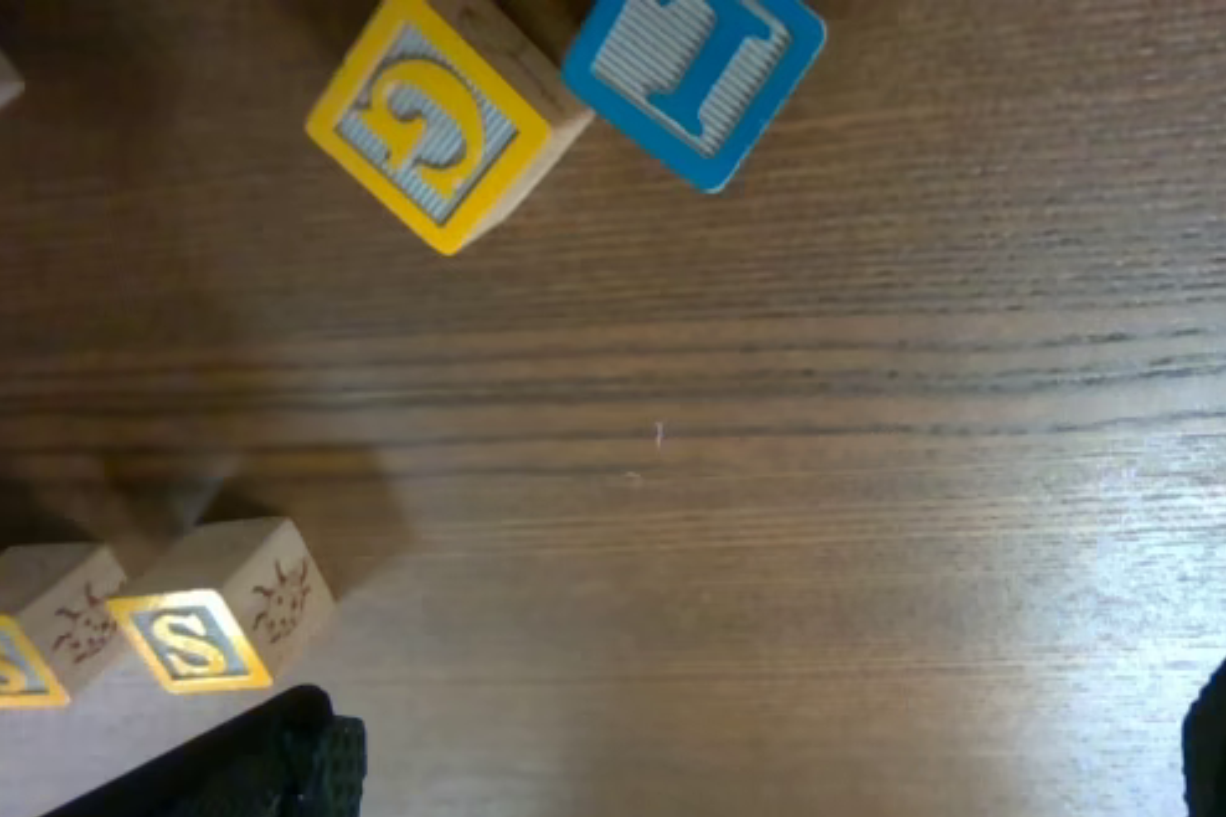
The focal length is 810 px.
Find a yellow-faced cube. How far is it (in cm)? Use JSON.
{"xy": [224, 609], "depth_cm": 18.5}
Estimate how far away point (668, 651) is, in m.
0.221
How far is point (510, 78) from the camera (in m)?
0.128
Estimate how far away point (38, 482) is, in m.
0.212
